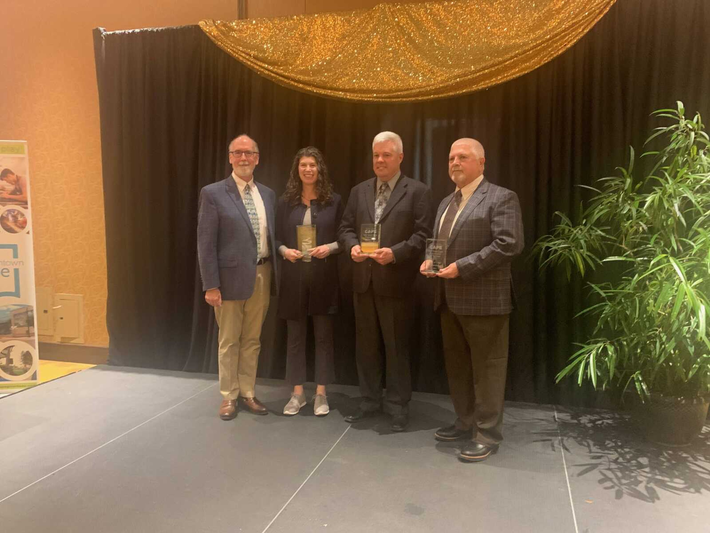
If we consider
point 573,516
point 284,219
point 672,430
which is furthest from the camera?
point 284,219

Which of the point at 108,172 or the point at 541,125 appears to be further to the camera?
the point at 108,172

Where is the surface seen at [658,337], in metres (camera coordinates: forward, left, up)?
(2.40, -1.40, -0.33)

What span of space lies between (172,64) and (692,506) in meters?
3.98

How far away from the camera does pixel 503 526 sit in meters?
1.94

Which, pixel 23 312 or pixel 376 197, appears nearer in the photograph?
pixel 376 197

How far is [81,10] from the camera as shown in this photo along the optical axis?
419 cm

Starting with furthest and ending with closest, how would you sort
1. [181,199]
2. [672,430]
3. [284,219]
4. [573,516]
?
[181,199], [284,219], [672,430], [573,516]

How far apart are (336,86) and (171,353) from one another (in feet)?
7.44

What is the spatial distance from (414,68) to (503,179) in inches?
34.2

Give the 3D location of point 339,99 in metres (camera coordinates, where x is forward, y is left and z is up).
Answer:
(3.30, 0.10, 1.06)

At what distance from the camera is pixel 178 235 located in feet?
12.6

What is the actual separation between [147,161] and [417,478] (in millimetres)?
2937

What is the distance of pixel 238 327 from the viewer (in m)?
3.01

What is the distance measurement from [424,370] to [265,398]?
1.04 m

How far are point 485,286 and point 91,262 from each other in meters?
3.36

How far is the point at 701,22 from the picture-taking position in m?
2.87

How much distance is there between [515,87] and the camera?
3.16m

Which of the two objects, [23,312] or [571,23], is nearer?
[571,23]

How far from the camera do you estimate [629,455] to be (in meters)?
2.51

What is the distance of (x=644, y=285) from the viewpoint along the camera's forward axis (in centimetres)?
256

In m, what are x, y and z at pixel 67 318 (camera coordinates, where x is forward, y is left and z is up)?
(4.35, 2.40, -0.43)

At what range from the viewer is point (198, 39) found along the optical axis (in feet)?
12.1
